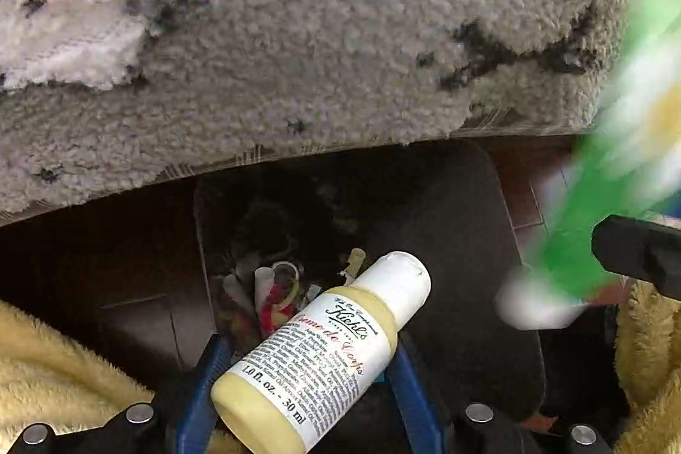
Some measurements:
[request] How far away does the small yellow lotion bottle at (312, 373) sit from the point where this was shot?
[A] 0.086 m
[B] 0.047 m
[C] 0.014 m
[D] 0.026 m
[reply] A
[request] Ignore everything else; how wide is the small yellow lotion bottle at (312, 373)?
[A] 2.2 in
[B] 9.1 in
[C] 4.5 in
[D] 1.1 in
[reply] D
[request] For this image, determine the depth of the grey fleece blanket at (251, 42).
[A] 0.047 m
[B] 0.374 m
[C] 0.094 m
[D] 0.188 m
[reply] C
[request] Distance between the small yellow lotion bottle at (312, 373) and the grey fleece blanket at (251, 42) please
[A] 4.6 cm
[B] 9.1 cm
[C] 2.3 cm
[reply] B
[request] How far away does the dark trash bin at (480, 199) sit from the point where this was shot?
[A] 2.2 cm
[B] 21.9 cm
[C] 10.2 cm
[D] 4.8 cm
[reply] B
